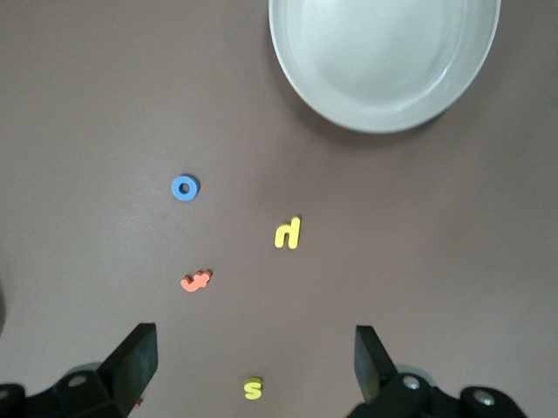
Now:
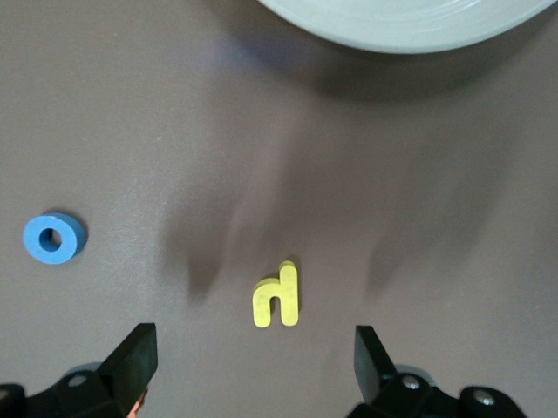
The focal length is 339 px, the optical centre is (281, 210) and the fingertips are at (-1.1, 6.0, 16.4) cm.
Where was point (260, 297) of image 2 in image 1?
[279, 232]
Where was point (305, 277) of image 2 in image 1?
[303, 225]
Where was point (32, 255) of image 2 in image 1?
[174, 195]
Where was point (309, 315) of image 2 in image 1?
[303, 245]
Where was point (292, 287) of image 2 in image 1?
[296, 229]
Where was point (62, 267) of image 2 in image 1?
[187, 202]
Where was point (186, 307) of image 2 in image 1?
[240, 231]
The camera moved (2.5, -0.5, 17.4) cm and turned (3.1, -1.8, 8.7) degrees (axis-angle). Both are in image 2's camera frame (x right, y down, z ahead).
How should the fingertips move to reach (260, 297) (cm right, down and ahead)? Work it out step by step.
Match in image 1: (279, 232)
Lens distortion: small
Corrected for the turn = (279, 232) rotated by (-3.1, 1.8, -8.7) degrees = (294, 250)
Shift in y = 250 - 297 = -47 px
Pixels from centre = 250 - 210 = 40 px
Depth = (focal length * move down - pixels from centre * move ahead) / shift = (339 * (-0.5) - 40 * 17.4) / (-47) = (-169.5 - 696) / (-47) = -865.5 / (-47) = 18.4 cm
Right of the camera = (x - centre x) * depth / focal length = (260 - 281) * 18.4 / 339 = -1.1 cm
Down from the camera = (y - centre y) * depth / focal length = (297 - 210) * 18.4 / 339 = 4.7 cm
Offset = (right, down, depth) - fingertips = (-1.1, 4.7, 18.4) - (-1.1, 6.0, 16.4) = (0.0, -1.3, 2.0) cm
If I closed now, would that point be between the fingertips? no
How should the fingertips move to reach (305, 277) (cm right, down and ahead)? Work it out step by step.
Match in image 1: (303, 225)
Lens distortion: small
Corrected for the turn = (303, 225) rotated by (-3.1, 1.8, -8.7) degrees = (317, 239)
Shift in y = 239 - 277 = -38 px
Pixels from centre = 239 - 210 = 29 px
Depth = (focal length * move down - pixels from centre * move ahead) / shift = (339 * (-0.5) - 29 * 17.4) / (-38) = (-169.5 - 504.6) / (-38) = -674.1 / (-38) = 17.7 cm
Right of the camera = (x - centre x) * depth / focal length = (305 - 281) * 17.7 / 339 = 1.3 cm
Down from the camera = (y - centre y) * depth / focal length = (277 - 210) * 17.7 / 339 = 3.5 cm
Offset = (right, down, depth) - fingertips = (1.3, 3.5, 17.7) - (-1.1, 6.0, 16.4) = (2.4, -2.5, 1.3) cm
If I closed now, would that point be between the fingertips? no
